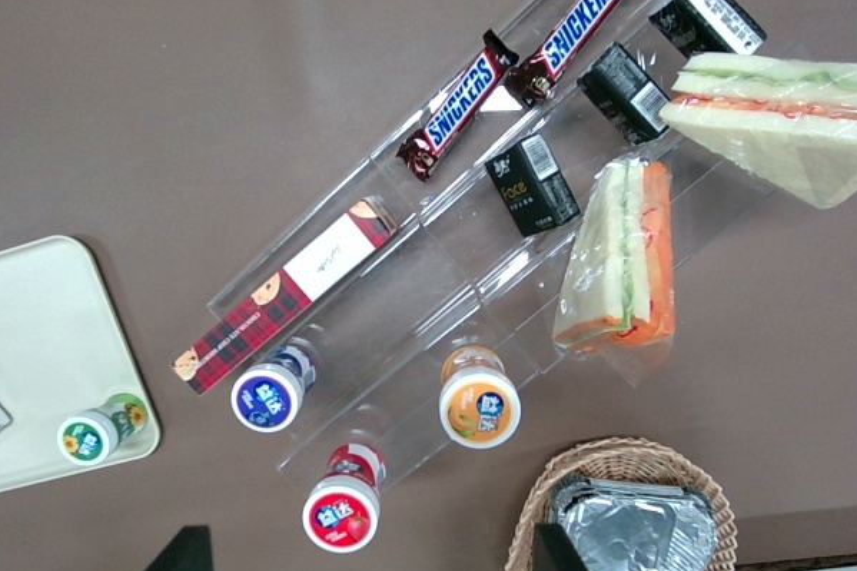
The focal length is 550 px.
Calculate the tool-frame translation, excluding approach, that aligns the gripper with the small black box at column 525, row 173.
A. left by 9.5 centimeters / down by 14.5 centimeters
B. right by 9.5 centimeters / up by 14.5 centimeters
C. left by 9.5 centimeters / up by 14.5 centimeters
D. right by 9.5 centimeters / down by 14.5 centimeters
B. right by 9.5 centimeters / up by 14.5 centimeters
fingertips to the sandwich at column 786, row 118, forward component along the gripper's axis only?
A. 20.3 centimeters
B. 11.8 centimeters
A. 20.3 centimeters
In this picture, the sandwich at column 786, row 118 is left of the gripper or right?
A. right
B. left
A. right
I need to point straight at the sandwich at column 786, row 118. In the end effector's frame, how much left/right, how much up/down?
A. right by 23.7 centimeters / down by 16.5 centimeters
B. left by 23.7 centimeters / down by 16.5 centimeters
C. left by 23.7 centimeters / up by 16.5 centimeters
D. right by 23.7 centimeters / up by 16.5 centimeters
D. right by 23.7 centimeters / up by 16.5 centimeters
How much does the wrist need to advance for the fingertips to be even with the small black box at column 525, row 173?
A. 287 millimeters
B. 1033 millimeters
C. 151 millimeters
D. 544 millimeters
A. 287 millimeters
